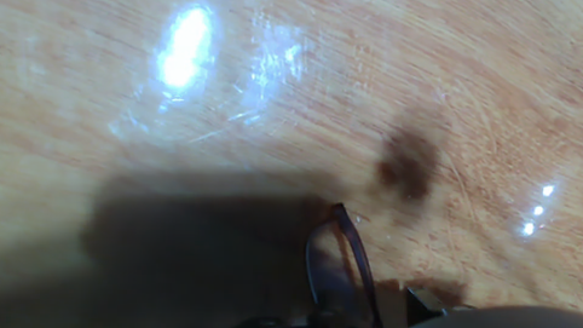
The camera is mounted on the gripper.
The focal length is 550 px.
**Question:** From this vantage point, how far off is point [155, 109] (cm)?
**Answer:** Roughly 21.0 centimetres

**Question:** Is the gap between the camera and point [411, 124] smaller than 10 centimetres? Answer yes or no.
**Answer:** No

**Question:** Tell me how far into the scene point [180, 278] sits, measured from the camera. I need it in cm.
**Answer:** Roughly 21.6 centimetres

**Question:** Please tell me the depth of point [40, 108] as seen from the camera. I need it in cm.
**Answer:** Roughly 20.2 centimetres

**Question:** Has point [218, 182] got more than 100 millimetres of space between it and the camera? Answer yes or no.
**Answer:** Yes

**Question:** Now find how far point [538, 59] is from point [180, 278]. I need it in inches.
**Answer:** Roughly 7.0 inches

